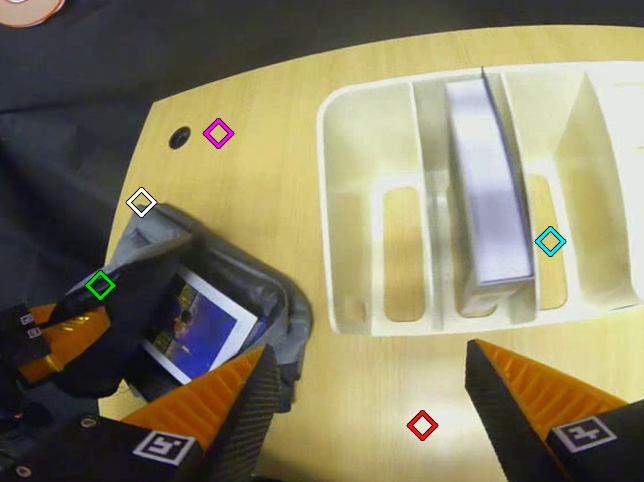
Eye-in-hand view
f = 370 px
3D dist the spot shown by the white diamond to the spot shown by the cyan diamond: 689 millimetres
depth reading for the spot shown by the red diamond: 345 millimetres
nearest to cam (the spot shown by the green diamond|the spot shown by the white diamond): The spot shown by the green diamond
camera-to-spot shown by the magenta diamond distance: 626 millimetres
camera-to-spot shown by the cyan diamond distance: 347 millimetres
